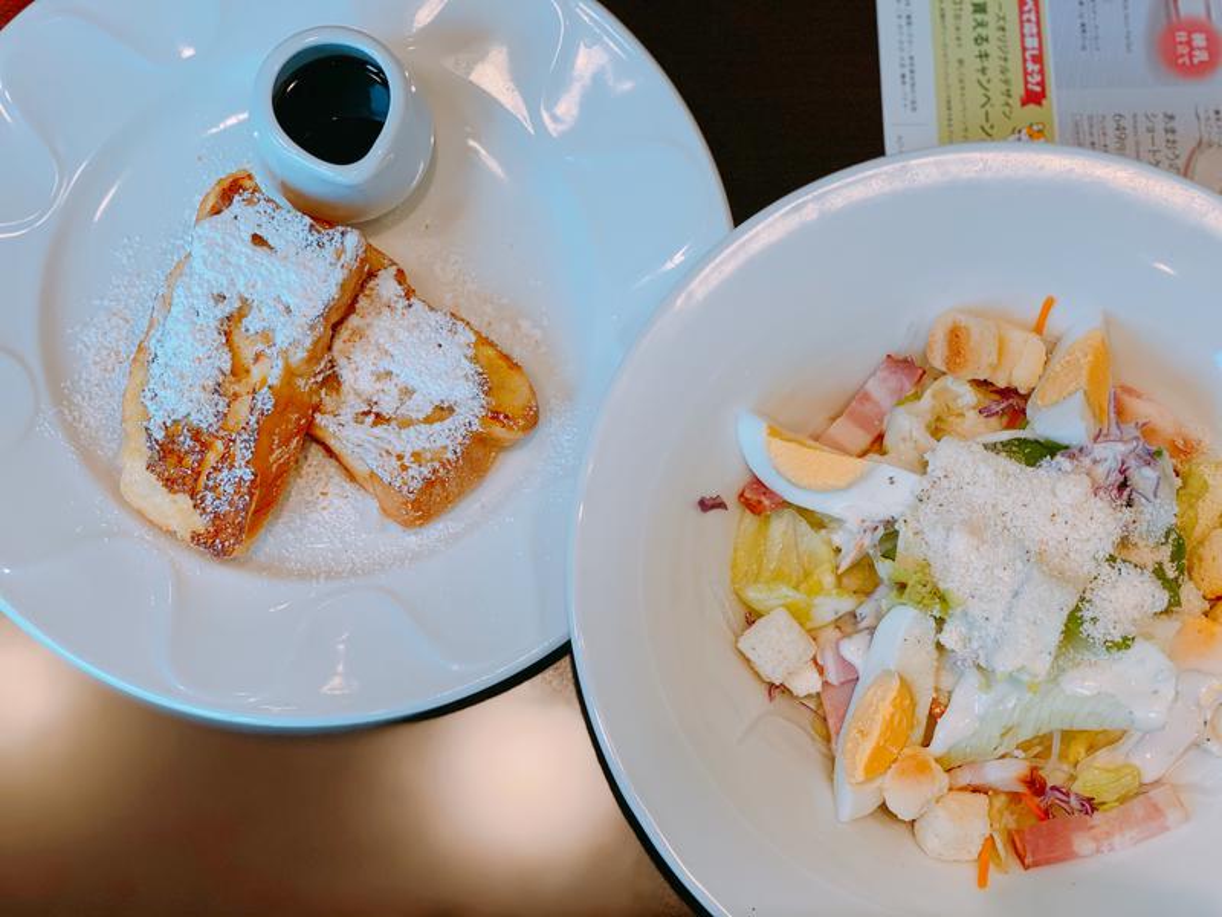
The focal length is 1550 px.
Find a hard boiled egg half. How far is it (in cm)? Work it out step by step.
Pixel: (885, 709)
Endpoints: (846, 819), (917, 610)
Size in pixels = sqrt((917 - 846)^2 + (819 - 610)^2) = 221 px
Real size: about 5.8 cm
Distance = focal length * real size / size in pixels = 1550 * 5.8 / 221 = 40.7 cm
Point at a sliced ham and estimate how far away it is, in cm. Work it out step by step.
Pixel: (1100, 829)
Endpoints: (1015, 852), (1183, 807)
Size in pixels = sqrt((1183 - 1015)^2 + (852 - 807)^2) = 174 px
Real size: about 4.6 cm
Distance = focal length * real size / size in pixels = 1550 * 4.6 / 174 = 41.0 cm
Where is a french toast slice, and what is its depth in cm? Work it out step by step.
Pixel: (234, 364)
Endpoints: (182, 538), (283, 208)
Size in pixels = sqrt((283 - 182)^2 + (538 - 208)^2) = 345 px
Real size: about 10.2 cm
Distance = focal length * real size / size in pixels = 1550 * 10.2 / 345 = 45.8 cm
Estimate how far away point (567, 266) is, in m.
0.486
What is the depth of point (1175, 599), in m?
0.410
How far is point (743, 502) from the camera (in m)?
0.423
